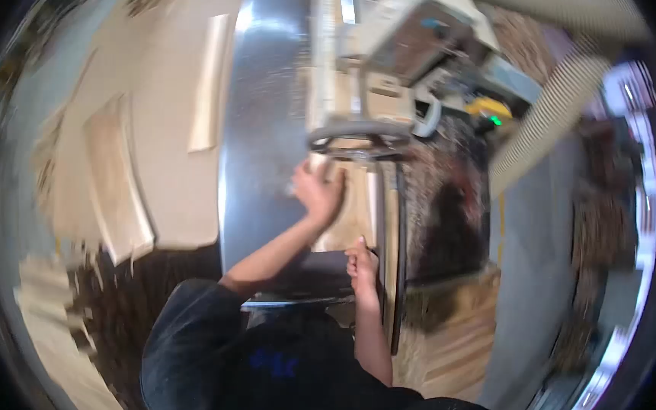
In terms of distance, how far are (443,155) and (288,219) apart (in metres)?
0.518

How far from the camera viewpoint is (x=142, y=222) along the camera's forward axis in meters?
0.489

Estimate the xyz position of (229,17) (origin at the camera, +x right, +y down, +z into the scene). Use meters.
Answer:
(-0.336, -0.631, 0.548)

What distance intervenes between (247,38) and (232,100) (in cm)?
24.4

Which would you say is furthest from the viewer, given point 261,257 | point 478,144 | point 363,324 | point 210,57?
point 478,144

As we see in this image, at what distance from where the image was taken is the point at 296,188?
0.546m

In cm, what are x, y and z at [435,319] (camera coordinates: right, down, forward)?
(53.8, 58.4, 99.4)

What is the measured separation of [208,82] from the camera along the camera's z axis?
546 mm

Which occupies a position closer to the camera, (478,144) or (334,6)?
(334,6)

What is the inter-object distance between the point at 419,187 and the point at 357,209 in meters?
0.214

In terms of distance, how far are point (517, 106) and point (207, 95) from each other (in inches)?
36.46

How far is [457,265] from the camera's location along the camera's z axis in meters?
0.695

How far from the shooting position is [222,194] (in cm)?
55.6

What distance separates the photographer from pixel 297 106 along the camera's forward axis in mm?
584

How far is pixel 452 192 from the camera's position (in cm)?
68.0

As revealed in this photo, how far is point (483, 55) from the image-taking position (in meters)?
0.365

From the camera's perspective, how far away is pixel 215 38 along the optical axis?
535 millimetres

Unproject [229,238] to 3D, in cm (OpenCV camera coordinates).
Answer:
(-25.2, 8.8, 56.1)

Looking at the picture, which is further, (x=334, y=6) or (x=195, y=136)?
(x=195, y=136)

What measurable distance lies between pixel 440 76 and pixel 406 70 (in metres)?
0.087

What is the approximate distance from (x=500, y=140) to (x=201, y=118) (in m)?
1.025

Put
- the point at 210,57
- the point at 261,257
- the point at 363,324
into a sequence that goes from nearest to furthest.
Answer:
the point at 261,257
the point at 363,324
the point at 210,57

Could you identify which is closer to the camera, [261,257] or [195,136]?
[261,257]
